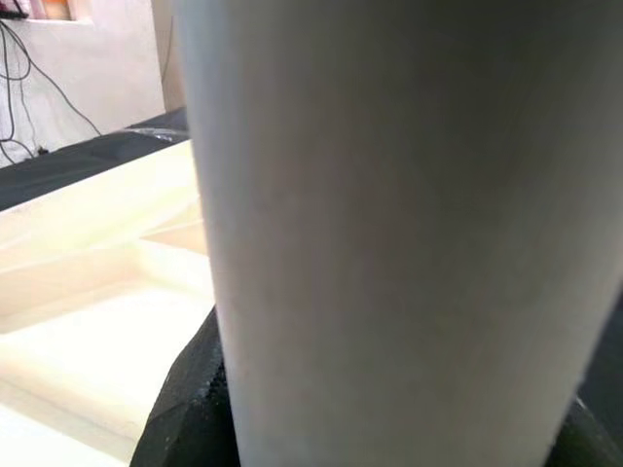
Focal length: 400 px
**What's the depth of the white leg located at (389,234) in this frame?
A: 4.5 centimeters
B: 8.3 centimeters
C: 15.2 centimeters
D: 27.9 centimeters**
A: 4.5 centimeters

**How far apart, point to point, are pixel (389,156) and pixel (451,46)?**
1.2 centimeters

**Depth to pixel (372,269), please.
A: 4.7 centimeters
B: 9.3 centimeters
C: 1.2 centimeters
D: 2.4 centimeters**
A: 4.7 centimeters

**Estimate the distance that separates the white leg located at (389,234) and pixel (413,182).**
0.7 centimeters

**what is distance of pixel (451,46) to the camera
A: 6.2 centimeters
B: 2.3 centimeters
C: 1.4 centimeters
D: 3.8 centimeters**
D: 3.8 centimeters

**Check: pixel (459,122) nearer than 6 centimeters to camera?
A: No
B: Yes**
B: Yes

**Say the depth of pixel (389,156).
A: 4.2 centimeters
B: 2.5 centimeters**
A: 4.2 centimeters

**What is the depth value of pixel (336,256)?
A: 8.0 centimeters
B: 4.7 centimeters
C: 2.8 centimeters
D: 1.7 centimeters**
B: 4.7 centimeters

